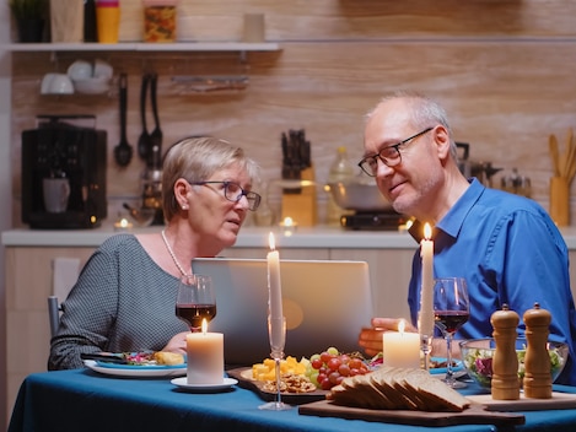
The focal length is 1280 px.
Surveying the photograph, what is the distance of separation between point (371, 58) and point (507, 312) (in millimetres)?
3000

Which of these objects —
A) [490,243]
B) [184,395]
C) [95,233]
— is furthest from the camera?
[95,233]

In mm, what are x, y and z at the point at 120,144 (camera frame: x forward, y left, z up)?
(5063, 661, 284)

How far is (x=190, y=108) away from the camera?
508 cm

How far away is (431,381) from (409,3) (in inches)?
125

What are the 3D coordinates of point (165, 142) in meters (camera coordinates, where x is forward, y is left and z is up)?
(5.08, 0.49, 0.29)

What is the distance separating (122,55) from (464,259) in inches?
97.9

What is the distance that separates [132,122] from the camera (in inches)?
200

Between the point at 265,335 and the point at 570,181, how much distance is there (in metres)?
2.70

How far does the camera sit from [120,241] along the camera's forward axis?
3119 mm

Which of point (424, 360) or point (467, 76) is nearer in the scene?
point (424, 360)

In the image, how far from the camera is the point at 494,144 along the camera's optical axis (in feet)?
16.5

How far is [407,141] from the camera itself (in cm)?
305

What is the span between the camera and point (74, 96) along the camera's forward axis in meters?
5.09

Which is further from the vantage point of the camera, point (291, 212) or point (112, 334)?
point (291, 212)

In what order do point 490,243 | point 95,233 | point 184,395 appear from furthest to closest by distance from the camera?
1. point 95,233
2. point 490,243
3. point 184,395

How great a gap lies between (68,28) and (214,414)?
3.07 metres

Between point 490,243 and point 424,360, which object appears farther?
point 490,243

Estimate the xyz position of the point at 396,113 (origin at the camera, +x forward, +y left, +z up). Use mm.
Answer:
(3062, -258, 245)

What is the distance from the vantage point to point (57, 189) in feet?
15.5

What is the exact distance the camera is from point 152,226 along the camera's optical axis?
485 centimetres

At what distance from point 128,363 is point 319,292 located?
0.41 metres

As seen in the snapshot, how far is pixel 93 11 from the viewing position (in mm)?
4941
